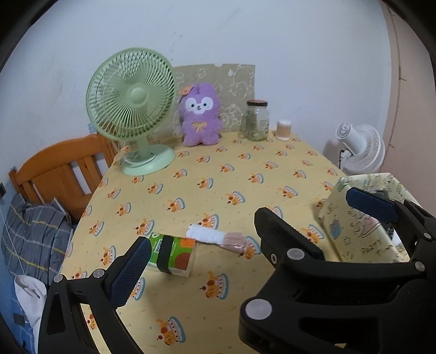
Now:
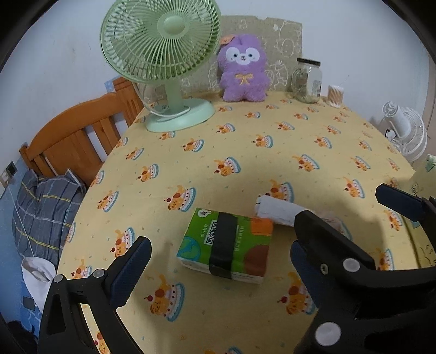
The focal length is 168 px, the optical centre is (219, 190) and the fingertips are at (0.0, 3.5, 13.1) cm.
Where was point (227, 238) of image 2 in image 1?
[166, 248]
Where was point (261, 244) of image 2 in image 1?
[186, 252]
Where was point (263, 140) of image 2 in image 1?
[206, 182]
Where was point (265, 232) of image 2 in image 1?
[189, 245]
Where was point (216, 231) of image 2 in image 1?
[161, 245]
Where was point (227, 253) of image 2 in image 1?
[166, 257]
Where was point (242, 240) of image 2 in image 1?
[175, 250]
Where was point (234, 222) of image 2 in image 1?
[171, 240]
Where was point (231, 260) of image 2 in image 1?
[168, 261]
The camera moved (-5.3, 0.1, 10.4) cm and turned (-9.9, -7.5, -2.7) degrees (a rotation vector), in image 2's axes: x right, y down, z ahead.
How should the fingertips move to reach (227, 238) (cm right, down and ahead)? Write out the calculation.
In image 1: (166, 248)
Lens distortion: too large to triangulate
Depth ≈ 13.3 cm
Right of the camera = (x − centre x) × depth / focal length = (227 − 219) × 13.3 / 168 = 0.6 cm
Down from the camera = (y − centre y) × depth / focal length = (238 − 190) × 13.3 / 168 = 3.8 cm
From the fingertips = (right, down, depth) − fingertips = (0.6, 3.8, 13.3) − (0.0, 3.5, 13.1) = (0.6, 0.3, 0.2) cm
If I closed now, would that point be between the fingertips? yes
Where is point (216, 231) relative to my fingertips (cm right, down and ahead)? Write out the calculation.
In image 1: (161, 245)
Lens distortion: too large to triangulate
Depth ≈ 13.8 cm
Right of the camera = (x − centre x) × depth / focal length = (216 − 219) × 13.8 / 168 = -0.2 cm
Down from the camera = (y − centre y) × depth / focal length = (231 − 190) × 13.8 / 168 = 3.4 cm
From the fingertips = (right, down, depth) − fingertips = (-0.2, 3.4, 13.8) − (0.0, 3.5, 13.1) = (-0.2, -0.1, 0.7) cm
If I closed now, would that point be between the fingertips? maybe
